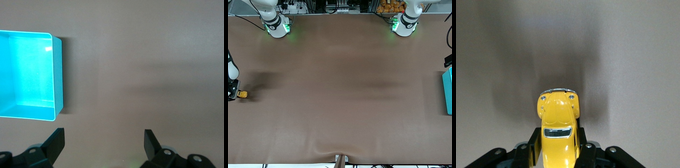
From the hand's current position, the bin at <58, 80> is to the left.
The camera depth at the bin at <58, 80> is 21 inches.
The tool-frame vertical offset from the gripper line to the bin at <58, 80> comes out to 2 inches up.
